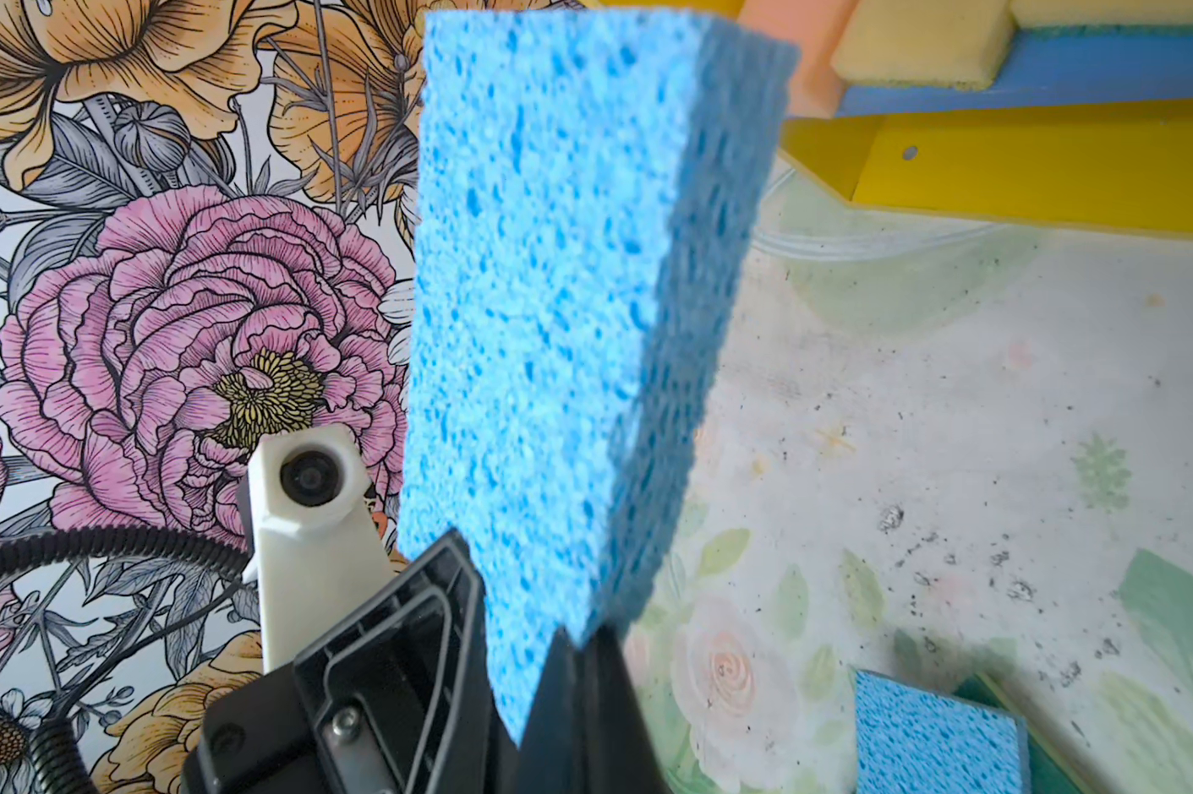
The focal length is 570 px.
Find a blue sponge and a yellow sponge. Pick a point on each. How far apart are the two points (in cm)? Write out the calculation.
Blue sponge: pixel (601, 122), depth: about 7.2 cm
Yellow sponge: pixel (928, 28), depth: about 23.6 cm
Offset in the image plane: about 17.0 cm
Depth offset = 23.6 - 7.2 = 16.4 cm
Total distance = sqrt(offset in the image plane^2 + depth offset^2) = sqrt(17.0^2 + 16.4^2) = 23.6 cm
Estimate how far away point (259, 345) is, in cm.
53.1
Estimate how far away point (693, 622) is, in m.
0.448
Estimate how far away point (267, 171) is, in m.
0.507
